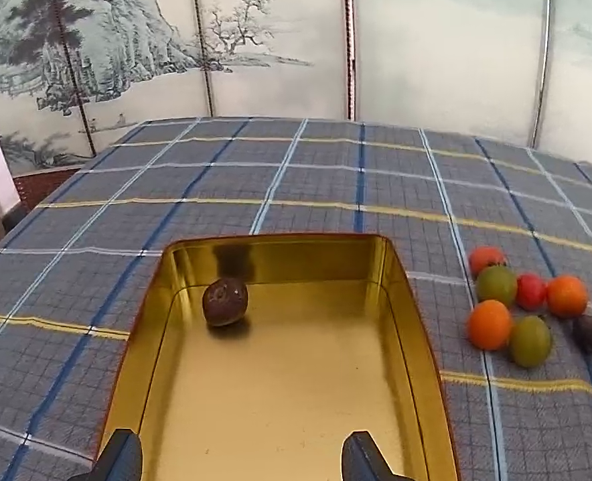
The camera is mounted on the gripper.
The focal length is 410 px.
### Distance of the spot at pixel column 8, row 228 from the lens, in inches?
61.8 inches.

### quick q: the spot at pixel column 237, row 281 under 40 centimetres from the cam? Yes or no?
Yes.

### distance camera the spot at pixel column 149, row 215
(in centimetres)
46.0 centimetres.

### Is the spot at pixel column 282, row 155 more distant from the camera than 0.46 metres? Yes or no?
Yes.

